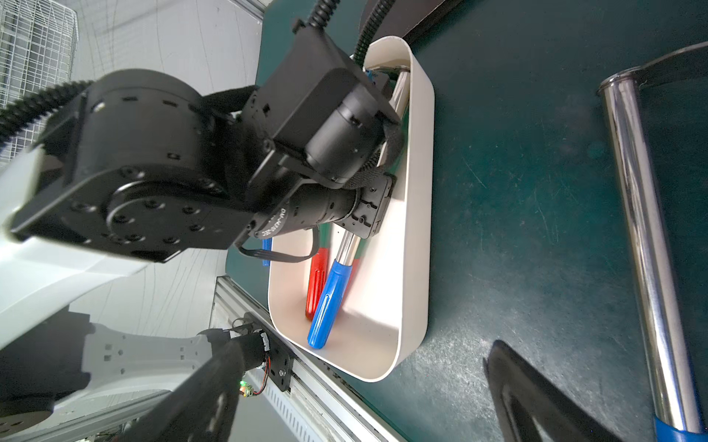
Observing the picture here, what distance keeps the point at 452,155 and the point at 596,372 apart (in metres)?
0.229

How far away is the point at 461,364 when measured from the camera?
0.889 ft

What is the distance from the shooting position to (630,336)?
19.4 cm

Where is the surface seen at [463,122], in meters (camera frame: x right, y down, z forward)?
(0.123, -0.105, 0.299)

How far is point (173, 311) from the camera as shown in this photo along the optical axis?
645mm

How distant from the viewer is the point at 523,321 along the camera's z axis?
0.786 feet

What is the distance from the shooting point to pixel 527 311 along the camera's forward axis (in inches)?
9.38

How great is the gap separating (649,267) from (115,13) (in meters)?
0.884

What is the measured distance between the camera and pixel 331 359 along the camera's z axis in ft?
0.987

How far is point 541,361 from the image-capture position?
22.7cm

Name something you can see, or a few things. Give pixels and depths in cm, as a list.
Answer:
- blue handle [329,302]: 33.9 cm

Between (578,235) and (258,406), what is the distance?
60.7 centimetres

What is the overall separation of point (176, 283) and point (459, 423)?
0.692m

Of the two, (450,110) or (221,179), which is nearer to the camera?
(221,179)

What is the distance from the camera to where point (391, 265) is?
0.341 m

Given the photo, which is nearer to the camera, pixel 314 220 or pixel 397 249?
pixel 314 220

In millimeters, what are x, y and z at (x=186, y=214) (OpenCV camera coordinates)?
(-90, -1, 128)

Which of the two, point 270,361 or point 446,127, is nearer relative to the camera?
point 446,127
